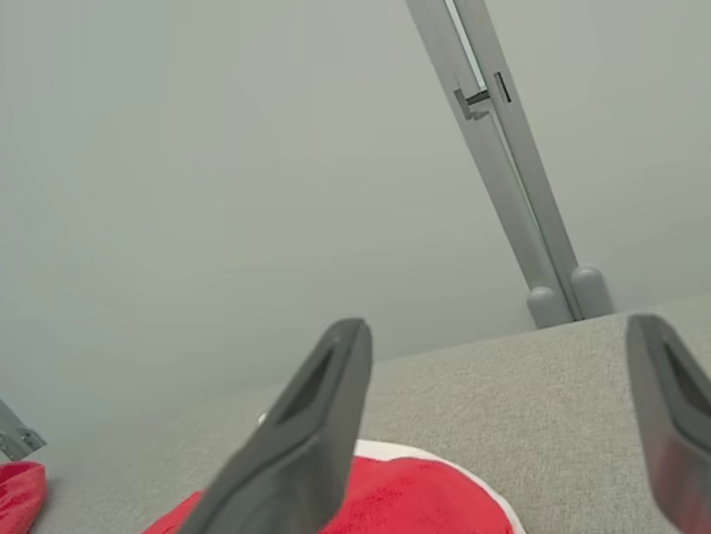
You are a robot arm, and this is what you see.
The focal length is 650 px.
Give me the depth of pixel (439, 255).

772 mm

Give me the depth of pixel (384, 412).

461 mm

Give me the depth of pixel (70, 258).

954 mm

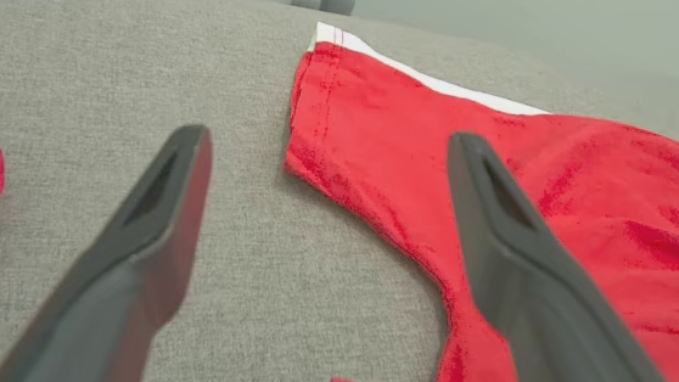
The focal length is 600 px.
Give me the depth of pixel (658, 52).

1011 mm

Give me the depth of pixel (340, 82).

335 mm

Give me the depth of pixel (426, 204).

284 mm

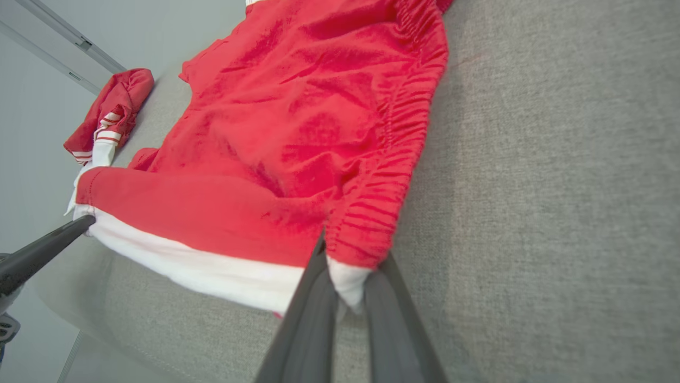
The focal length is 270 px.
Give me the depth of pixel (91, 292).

249 mm

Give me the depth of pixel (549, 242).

83 mm

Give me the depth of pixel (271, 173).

138 mm

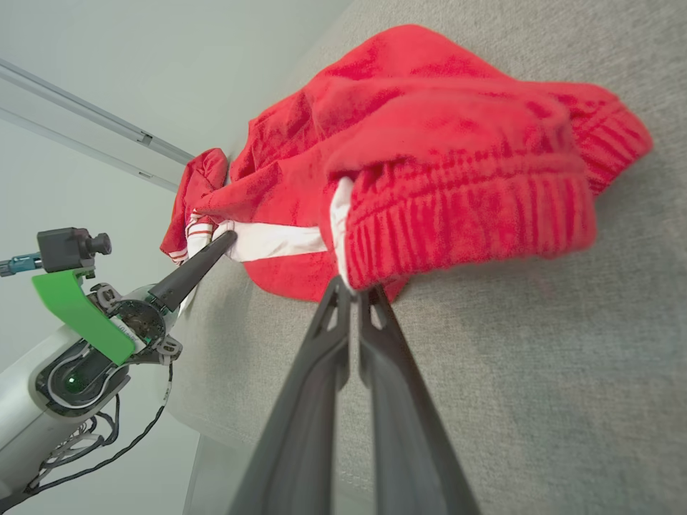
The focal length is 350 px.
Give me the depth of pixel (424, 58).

164 mm

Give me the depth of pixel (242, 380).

295 mm

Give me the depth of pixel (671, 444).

88 mm

